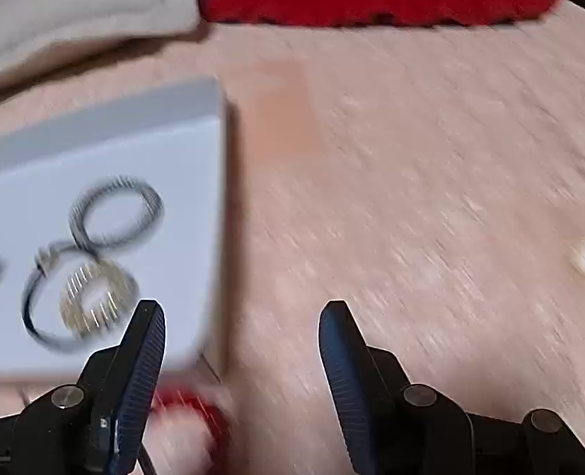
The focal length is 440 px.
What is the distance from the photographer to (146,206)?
0.823ft

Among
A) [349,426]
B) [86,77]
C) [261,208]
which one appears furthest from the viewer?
[86,77]

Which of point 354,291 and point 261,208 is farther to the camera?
point 261,208

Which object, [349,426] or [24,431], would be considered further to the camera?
[349,426]

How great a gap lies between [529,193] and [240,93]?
0.718 feet

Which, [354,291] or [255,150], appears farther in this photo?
[255,150]

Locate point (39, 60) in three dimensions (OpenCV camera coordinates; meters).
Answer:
(-0.271, -0.192, 0.388)

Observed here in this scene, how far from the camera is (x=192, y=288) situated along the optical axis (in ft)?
0.686

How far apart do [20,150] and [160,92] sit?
0.443 ft

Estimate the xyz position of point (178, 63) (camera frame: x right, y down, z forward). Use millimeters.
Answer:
(-104, -163, 374)

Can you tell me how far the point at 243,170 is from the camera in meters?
0.260

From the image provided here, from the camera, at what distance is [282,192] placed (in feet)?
0.797

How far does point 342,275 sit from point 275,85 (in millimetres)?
182

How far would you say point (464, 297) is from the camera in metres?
0.182

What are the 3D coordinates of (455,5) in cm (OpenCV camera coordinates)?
(15.7, -20.7, 34.0)

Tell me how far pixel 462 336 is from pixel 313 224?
95 millimetres

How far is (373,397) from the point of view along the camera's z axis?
0.271 feet

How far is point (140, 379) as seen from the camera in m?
0.089

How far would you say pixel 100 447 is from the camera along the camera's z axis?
2.63 inches

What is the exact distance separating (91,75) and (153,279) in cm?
30.9

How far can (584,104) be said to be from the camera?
25.3 centimetres

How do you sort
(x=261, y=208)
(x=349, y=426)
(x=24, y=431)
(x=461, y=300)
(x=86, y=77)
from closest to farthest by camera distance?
(x=24, y=431)
(x=349, y=426)
(x=461, y=300)
(x=261, y=208)
(x=86, y=77)

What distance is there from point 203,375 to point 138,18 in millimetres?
355
